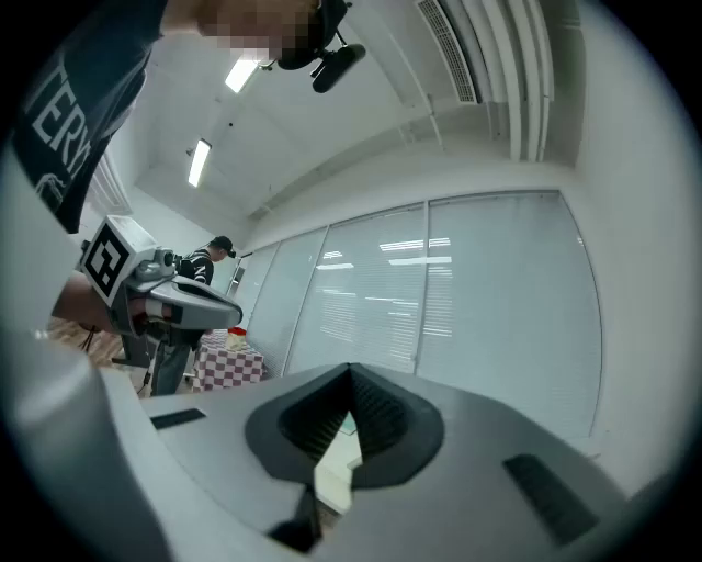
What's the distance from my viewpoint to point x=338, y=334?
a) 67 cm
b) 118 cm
b
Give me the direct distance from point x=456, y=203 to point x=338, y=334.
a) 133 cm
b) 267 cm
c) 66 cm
a
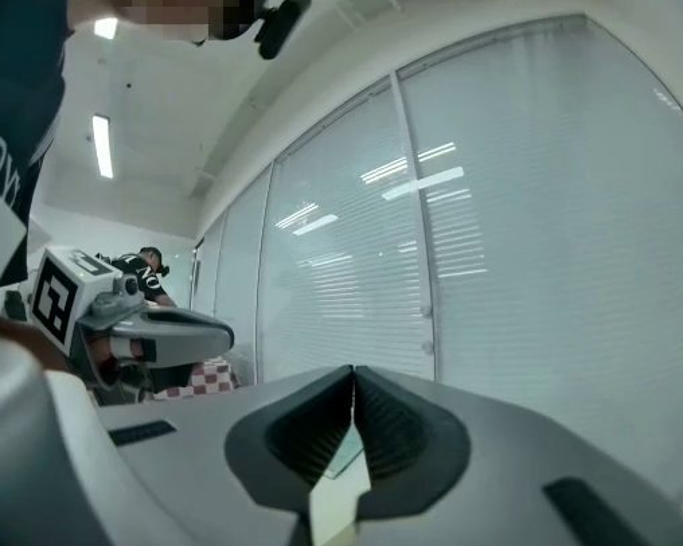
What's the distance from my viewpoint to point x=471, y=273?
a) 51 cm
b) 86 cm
a
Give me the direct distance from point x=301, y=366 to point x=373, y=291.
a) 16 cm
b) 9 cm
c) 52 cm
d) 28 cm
c
